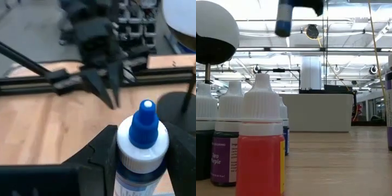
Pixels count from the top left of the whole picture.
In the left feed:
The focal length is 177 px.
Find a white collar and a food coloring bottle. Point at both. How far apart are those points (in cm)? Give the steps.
White collar: at (139, 159), depth ≈ 7.6 cm
Food coloring bottle: at (142, 135), depth ≈ 7.4 cm
Difference across the image ≈ 1.1 cm
Depth difference = 7.6 - 7.4 = 0.2 cm
Total distance = √(difference across the image² + depth difference²) = √(1.1² + 0.2²) = 1.1 cm
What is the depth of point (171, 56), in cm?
71.9
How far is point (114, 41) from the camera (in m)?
0.304
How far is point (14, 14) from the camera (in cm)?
338.7
